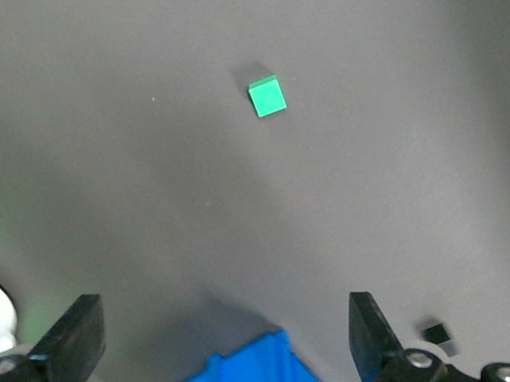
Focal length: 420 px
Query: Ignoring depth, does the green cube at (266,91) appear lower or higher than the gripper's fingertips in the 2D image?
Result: Higher.
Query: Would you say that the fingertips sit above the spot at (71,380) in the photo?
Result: Yes.
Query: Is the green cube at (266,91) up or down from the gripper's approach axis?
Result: Up.
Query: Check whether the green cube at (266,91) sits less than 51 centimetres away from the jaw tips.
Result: Yes.
